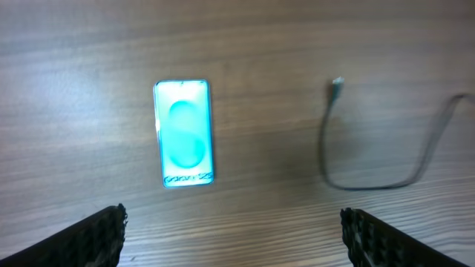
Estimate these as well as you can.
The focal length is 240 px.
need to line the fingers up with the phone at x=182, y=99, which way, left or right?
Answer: Left
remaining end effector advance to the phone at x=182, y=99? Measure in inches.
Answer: Approx. 9.4 in
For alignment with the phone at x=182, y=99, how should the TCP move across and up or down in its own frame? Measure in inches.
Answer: Left: 2.9 in, down: 1.1 in
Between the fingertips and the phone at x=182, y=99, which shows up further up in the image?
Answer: The phone at x=182, y=99
